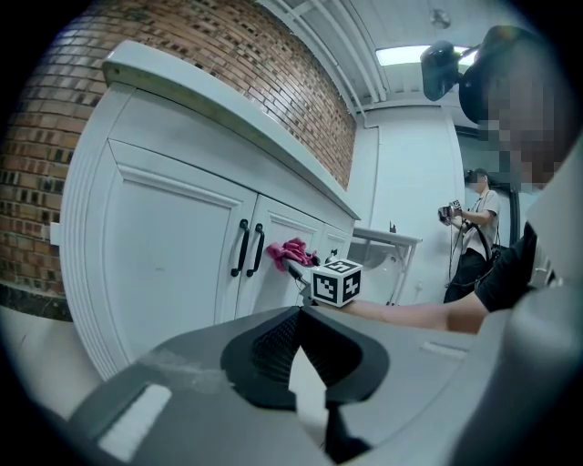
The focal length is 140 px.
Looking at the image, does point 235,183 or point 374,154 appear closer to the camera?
point 235,183

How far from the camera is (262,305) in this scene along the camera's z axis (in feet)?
1.155

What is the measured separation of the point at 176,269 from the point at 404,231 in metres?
1.783

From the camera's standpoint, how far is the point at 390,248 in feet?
3.333

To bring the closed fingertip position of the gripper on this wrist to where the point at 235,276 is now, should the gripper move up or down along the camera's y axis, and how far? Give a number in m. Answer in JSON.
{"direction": "down", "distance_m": 0.036}

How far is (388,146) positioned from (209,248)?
222.0 centimetres

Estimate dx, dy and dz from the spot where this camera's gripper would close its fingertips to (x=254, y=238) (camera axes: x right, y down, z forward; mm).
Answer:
(-99, -43, 188)

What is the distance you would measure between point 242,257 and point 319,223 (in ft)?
0.995

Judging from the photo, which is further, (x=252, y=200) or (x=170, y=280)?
(x=252, y=200)

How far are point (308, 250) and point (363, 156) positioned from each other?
1.877 metres

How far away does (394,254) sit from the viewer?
37.57 inches

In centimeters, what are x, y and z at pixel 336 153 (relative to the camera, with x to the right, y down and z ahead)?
(46.0, -91.7, 138.9)

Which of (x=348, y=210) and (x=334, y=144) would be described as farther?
(x=334, y=144)

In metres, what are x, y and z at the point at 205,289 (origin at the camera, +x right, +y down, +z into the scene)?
(-0.179, 0.110, 0.234)

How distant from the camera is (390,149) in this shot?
1.445 metres

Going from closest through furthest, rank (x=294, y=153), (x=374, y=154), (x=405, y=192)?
(x=294, y=153) → (x=405, y=192) → (x=374, y=154)

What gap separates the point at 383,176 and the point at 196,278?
197.6 cm

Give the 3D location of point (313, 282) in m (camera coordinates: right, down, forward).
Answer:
(0.035, 0.093, 0.254)

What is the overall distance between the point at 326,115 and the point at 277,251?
1.552 m

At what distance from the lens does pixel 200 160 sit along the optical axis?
18.7 cm

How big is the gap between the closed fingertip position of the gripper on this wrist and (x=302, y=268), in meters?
0.203

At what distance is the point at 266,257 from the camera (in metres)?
0.336

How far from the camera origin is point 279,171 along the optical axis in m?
0.313

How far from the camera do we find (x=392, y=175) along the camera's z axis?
1.420m

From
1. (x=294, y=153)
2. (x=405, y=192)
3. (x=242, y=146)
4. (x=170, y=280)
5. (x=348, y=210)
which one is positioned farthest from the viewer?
(x=405, y=192)

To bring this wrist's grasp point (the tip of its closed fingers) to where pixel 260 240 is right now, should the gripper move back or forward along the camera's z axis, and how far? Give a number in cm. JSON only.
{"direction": "forward", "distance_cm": 17.7}

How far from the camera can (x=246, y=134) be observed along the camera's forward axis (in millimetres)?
219
